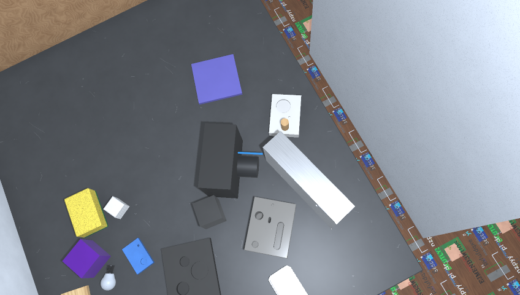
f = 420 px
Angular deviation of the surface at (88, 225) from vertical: 90°
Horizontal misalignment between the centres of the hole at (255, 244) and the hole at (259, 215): 5.9 centimetres
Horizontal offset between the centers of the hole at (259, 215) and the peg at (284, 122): 20.8 centimetres
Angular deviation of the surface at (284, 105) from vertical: 90°
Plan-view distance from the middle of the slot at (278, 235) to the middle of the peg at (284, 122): 24.3 centimetres
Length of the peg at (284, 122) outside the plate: 3.5 centimetres
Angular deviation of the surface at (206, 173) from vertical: 90°
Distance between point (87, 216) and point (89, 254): 8.5 centimetres
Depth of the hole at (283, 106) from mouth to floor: 0.5 centimetres
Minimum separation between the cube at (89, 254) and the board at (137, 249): 3.0 centimetres
